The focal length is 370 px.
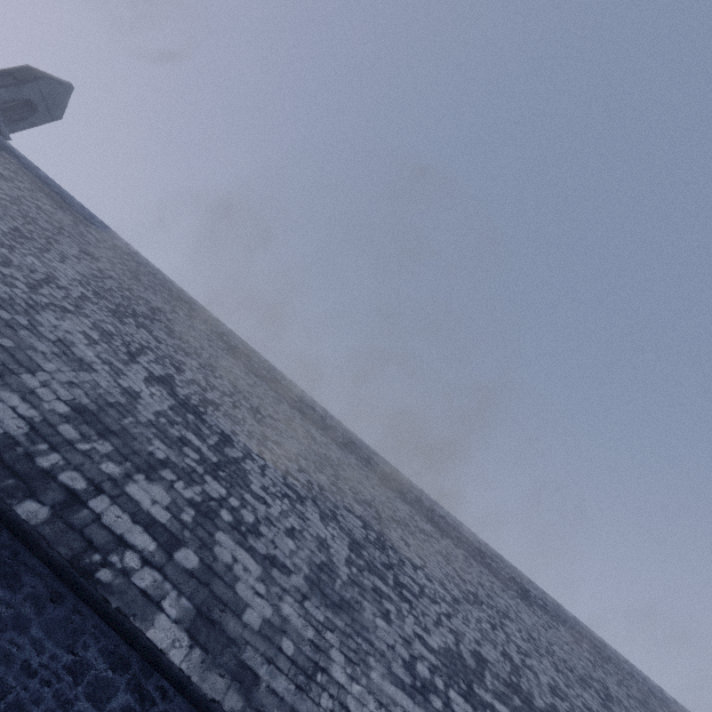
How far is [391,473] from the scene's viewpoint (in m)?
12.5

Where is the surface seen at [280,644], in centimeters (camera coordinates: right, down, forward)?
(-104, 399, 504)

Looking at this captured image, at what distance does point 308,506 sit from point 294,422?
11.4ft

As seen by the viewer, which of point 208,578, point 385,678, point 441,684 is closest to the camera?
point 208,578

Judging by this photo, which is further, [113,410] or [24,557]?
[113,410]

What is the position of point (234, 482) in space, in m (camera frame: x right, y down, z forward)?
(-2.36, 2.48, 7.13)

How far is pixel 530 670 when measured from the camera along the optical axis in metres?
8.29

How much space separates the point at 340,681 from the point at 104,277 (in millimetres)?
11283

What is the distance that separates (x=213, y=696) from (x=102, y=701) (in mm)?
1148

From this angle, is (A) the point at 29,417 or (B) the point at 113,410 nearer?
(A) the point at 29,417

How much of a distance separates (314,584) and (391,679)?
1.80 m

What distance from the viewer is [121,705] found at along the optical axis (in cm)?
396

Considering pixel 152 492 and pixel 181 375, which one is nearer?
pixel 152 492

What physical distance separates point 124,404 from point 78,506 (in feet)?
7.94

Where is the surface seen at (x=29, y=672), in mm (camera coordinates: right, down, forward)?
(-3454, 3353, 3887)

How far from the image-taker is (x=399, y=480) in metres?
12.4

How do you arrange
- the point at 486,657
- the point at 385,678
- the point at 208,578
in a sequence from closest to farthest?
the point at 208,578 → the point at 385,678 → the point at 486,657

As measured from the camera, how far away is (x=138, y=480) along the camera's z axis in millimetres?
5734

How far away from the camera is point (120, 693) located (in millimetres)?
3996

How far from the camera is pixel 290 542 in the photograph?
6814mm

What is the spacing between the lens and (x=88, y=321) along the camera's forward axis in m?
8.30

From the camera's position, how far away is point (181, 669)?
13.3ft

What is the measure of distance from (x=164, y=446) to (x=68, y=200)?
12.6 m
